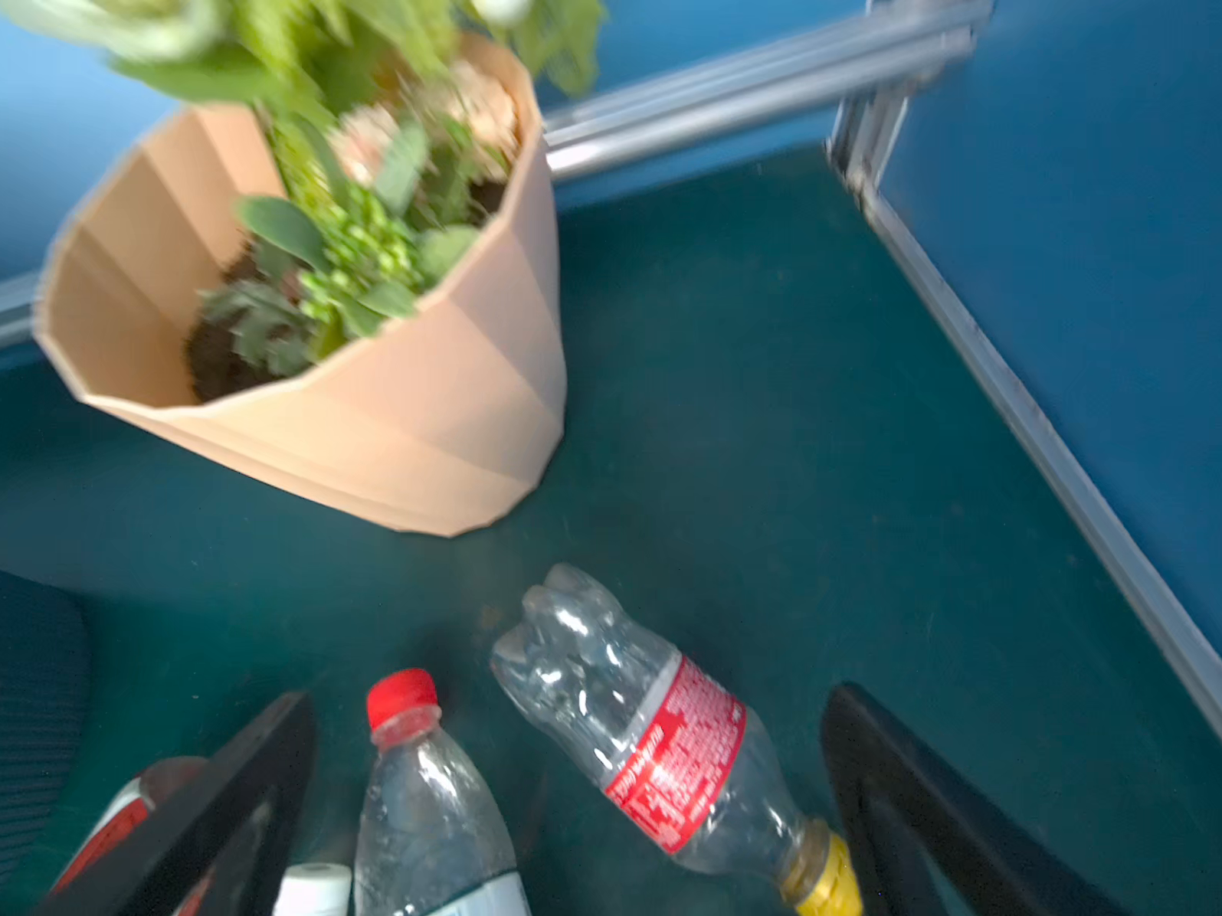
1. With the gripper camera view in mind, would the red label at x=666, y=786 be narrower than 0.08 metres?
Yes.
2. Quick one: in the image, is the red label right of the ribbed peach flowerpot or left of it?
Right.
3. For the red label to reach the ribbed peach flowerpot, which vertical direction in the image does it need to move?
Up.
